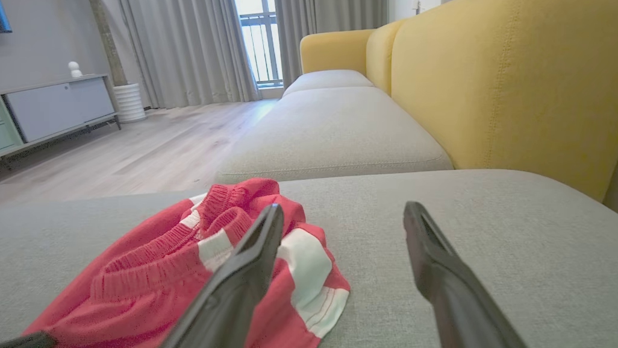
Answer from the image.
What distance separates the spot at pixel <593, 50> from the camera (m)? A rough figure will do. 0.46m
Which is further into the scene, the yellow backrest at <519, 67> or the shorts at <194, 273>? the yellow backrest
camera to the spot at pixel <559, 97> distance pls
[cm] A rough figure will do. 49cm
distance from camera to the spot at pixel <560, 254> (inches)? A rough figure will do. 10in
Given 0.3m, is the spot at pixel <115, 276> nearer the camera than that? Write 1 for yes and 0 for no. 1
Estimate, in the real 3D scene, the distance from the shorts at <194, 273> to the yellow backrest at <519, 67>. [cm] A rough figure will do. 59cm
